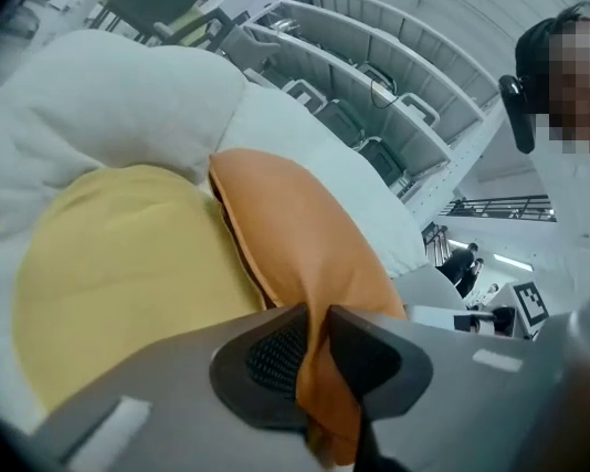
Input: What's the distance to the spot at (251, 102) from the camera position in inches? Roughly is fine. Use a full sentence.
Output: The depth of the spot at (251, 102) is 12 in.
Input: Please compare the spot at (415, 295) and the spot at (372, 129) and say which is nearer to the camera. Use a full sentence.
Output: Of the spot at (372, 129) and the spot at (415, 295), the one nearer the lens is the spot at (415, 295).
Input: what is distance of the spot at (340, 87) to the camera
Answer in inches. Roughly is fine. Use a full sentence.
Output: The z-distance from the camera to the spot at (340, 87) is 36 in.
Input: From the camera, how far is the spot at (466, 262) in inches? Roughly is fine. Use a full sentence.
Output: Looking through the camera, the spot at (466, 262) is about 88 in away.
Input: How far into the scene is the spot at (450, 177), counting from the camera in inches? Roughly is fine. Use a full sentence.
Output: From where the picture was taken, the spot at (450, 177) is about 37 in away.
